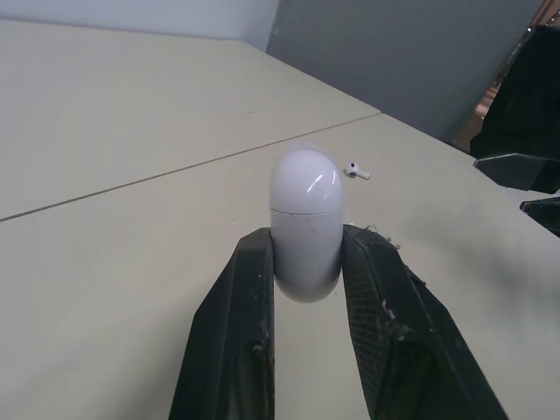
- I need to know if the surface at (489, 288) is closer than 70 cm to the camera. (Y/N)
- Y.
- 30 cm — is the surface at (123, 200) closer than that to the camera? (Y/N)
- Y.
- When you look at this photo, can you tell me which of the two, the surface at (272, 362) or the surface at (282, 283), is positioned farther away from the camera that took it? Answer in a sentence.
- Of the surface at (272, 362) and the surface at (282, 283), the more distant from the viewpoint is the surface at (282, 283).
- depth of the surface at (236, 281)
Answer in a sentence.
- The distance between the lens and the surface at (236, 281) is 7.0 cm.
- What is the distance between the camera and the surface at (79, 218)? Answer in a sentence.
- The surface at (79, 218) appears at a camera distance of 22.0 cm.
